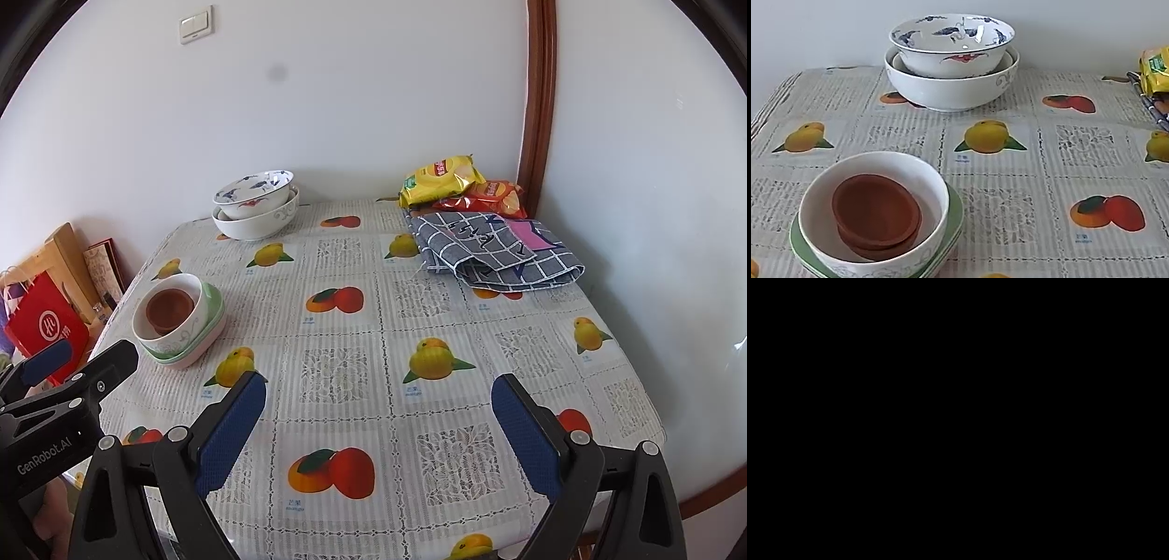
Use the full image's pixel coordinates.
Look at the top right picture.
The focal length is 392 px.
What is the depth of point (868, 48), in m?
0.630
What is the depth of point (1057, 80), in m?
0.647
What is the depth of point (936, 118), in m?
0.527
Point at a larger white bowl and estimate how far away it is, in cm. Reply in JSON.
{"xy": [953, 86], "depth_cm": 47.8}
